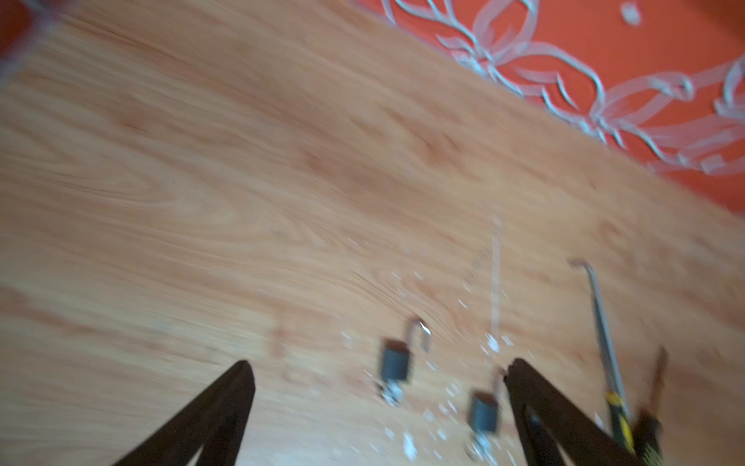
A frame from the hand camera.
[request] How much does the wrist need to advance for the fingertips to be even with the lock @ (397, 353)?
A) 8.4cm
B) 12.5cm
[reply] B) 12.5cm
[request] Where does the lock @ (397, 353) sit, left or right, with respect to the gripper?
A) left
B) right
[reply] B) right
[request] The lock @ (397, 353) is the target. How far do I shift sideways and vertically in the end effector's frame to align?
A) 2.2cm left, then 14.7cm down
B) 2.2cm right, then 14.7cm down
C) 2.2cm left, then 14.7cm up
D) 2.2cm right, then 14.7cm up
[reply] B) 2.2cm right, then 14.7cm down
